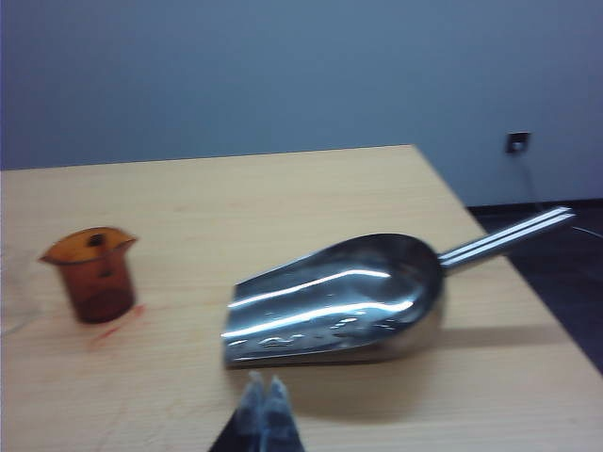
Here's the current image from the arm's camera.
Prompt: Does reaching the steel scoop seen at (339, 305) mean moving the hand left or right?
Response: right

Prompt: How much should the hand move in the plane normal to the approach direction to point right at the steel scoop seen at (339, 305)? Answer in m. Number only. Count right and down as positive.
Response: 0.030, 0.146

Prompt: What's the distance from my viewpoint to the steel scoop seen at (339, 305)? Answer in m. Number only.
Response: 0.333

